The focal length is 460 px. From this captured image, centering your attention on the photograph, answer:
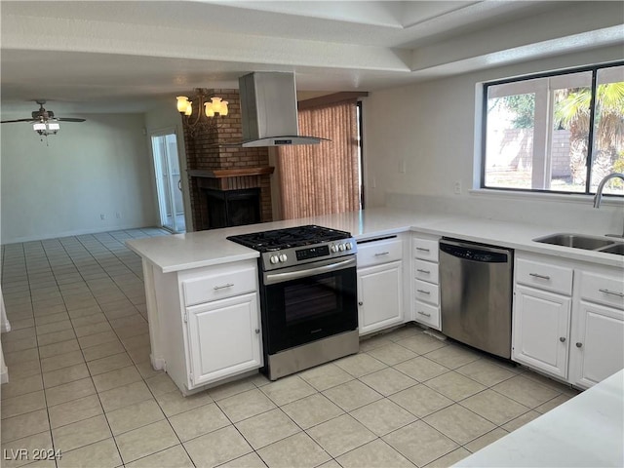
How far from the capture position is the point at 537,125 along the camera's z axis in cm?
349

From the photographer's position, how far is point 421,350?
340cm

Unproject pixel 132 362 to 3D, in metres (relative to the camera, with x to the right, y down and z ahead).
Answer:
(-1.34, 0.95, 3.39)

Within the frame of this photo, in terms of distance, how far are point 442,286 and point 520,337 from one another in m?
0.69

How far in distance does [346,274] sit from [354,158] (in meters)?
2.00

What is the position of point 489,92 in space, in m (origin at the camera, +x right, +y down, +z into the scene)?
(1.45, -1.16, 3.73)

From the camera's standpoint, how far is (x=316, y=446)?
236 cm

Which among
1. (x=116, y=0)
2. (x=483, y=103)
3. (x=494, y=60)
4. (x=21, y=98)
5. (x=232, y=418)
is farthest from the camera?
(x=21, y=98)

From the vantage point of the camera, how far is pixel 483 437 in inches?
93.3

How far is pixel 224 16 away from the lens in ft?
7.82

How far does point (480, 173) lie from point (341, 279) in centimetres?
162

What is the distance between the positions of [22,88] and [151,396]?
3.37m

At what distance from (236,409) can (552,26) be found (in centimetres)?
287

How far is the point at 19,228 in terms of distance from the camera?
8.40m

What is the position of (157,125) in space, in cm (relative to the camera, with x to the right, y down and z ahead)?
(-284, -200, 841)

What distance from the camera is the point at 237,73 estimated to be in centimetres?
322

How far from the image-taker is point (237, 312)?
2881mm

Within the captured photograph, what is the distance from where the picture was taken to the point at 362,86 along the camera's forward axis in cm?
418

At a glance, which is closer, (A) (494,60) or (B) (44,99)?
(A) (494,60)

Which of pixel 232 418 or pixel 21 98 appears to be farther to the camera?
pixel 21 98

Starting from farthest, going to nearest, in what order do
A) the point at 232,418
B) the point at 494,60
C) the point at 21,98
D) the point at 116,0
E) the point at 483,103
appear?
the point at 21,98 > the point at 483,103 > the point at 494,60 > the point at 232,418 > the point at 116,0

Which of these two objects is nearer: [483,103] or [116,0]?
[116,0]

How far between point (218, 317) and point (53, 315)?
2558 mm
